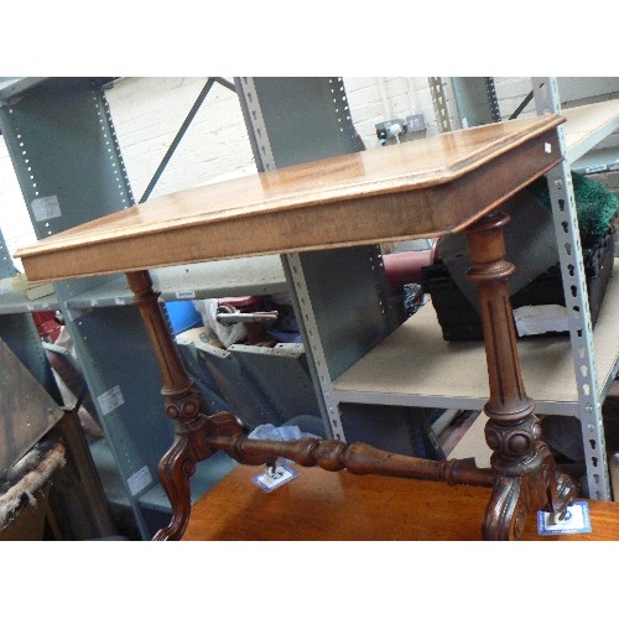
| physical length of the wooden table top located at (x=313, y=204) | 0.9 metres. |
| distance from camera to the wooden table top located at (x=313, y=204) | 1.6 metres. |
